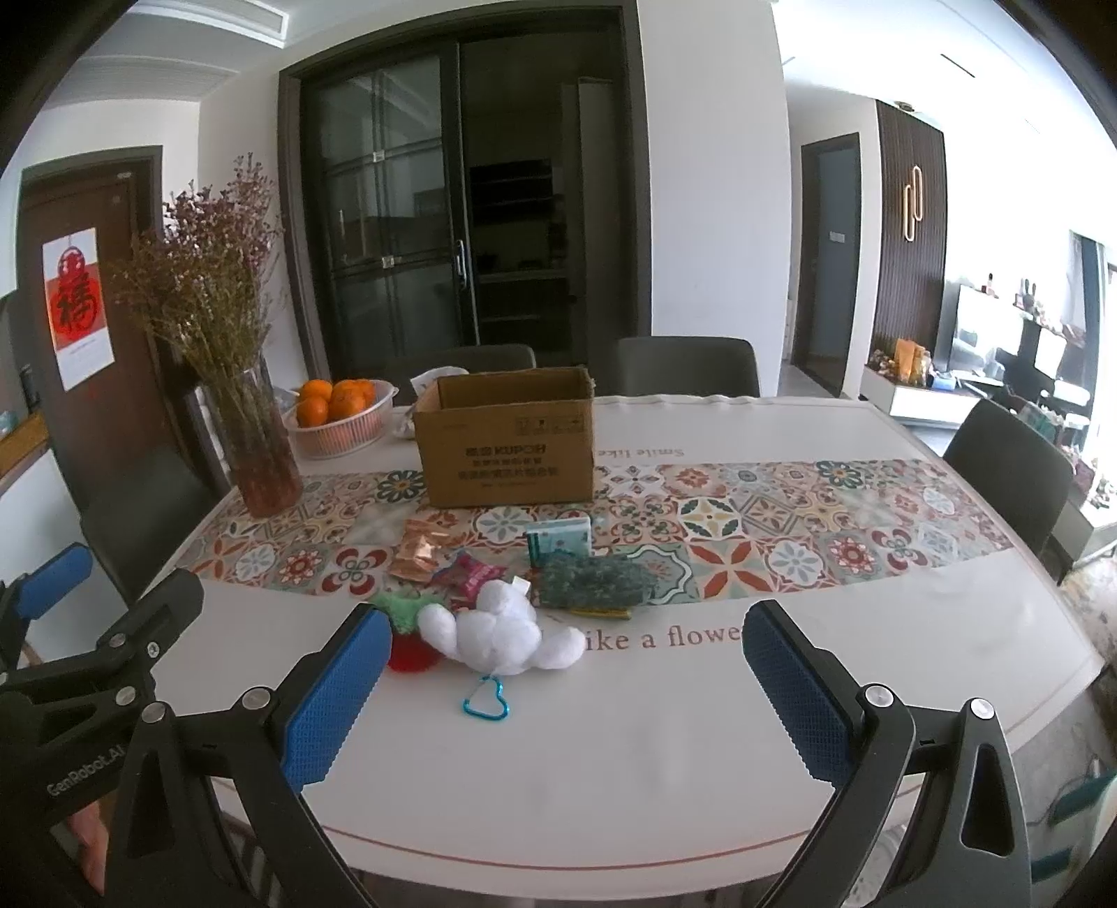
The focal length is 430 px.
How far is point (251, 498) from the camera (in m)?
0.587
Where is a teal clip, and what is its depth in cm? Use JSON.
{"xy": [467, 707], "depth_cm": 34.2}
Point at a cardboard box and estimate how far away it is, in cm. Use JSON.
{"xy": [498, 436], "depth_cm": 54.5}
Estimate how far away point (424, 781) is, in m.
0.280
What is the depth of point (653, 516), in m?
0.573
